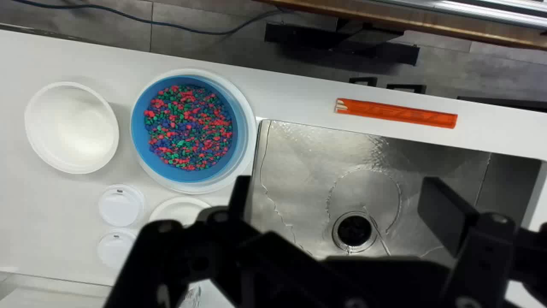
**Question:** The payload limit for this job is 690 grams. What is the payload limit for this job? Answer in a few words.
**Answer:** 690 grams

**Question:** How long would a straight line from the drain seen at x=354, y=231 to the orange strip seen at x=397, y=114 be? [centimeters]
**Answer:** 35.9

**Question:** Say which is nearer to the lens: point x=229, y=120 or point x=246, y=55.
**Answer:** point x=229, y=120

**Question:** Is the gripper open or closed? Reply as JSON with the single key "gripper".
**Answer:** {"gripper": "open"}

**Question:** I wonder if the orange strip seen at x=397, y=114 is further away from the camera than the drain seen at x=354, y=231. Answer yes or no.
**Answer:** No

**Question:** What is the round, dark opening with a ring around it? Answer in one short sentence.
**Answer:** It is the drain of a sink.

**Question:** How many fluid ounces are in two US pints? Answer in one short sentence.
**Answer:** Two US pints are 32 US fluid ounces.

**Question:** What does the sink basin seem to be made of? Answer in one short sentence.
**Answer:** It seems to be made of shiny metal, probably stainless steel.

